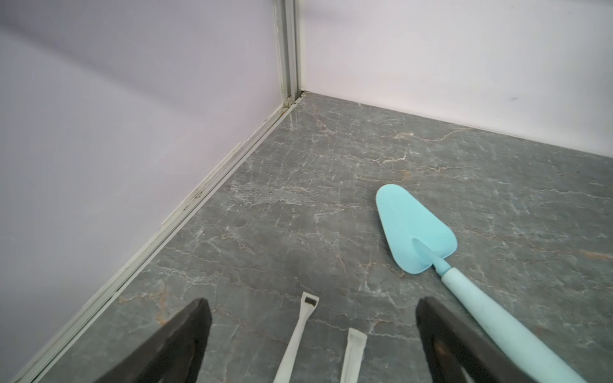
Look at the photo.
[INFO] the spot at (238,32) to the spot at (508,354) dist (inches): 18
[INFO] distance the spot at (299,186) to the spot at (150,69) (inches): 8
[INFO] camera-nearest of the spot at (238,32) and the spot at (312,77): spot at (238,32)
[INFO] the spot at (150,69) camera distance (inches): 9
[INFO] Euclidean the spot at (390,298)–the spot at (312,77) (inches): 17
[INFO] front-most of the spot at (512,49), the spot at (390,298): spot at (390,298)
